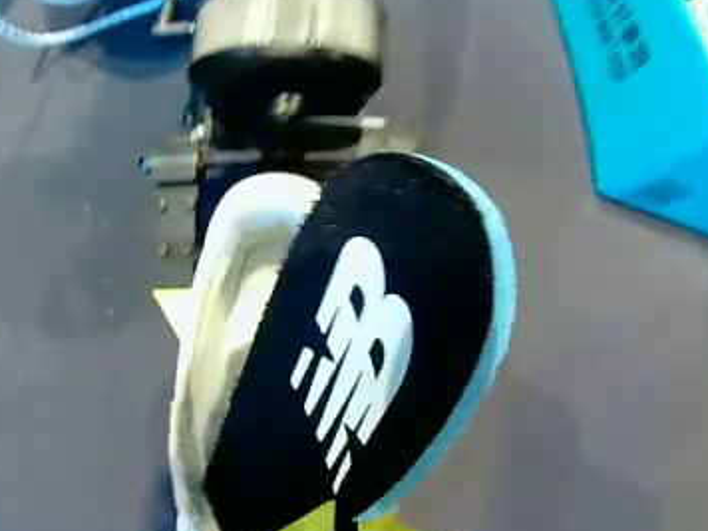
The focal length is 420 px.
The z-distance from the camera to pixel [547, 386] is 0.252 m.
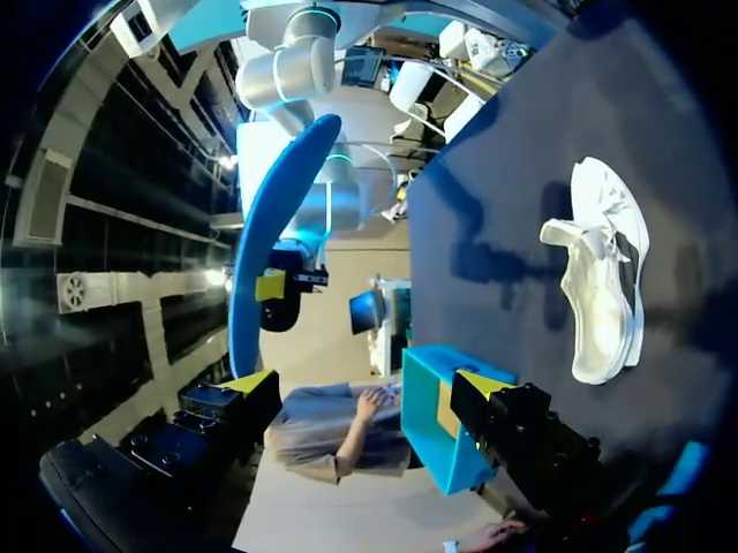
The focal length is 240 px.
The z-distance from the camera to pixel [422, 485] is 1.483 m.
